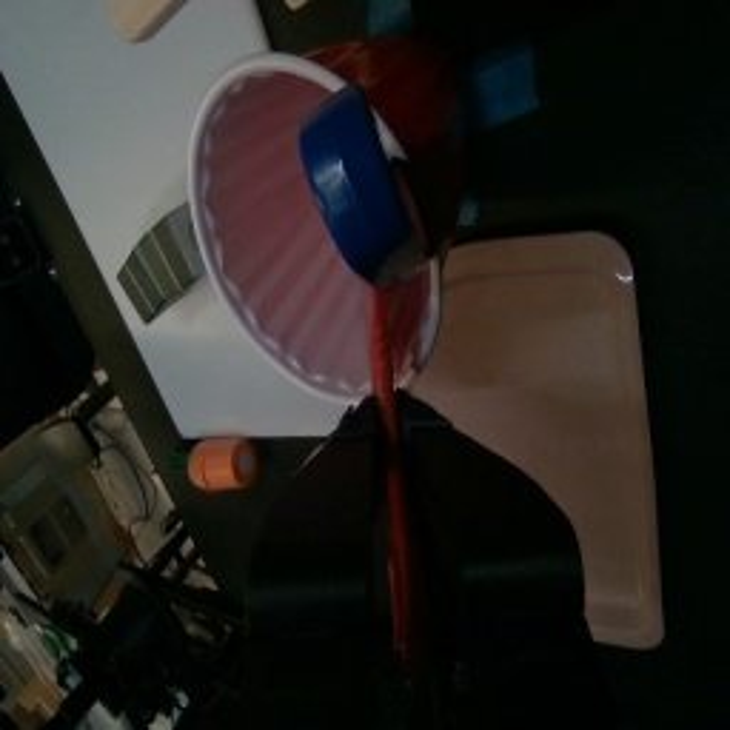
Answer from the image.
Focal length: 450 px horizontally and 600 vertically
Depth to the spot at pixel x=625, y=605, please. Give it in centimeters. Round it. 30
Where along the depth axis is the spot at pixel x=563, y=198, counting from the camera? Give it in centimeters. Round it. 22
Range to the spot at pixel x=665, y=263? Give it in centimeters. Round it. 21
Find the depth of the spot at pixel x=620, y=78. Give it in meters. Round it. 0.19
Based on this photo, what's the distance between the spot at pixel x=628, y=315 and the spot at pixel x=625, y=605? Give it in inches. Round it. 7
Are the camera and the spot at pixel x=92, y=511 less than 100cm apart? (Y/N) N
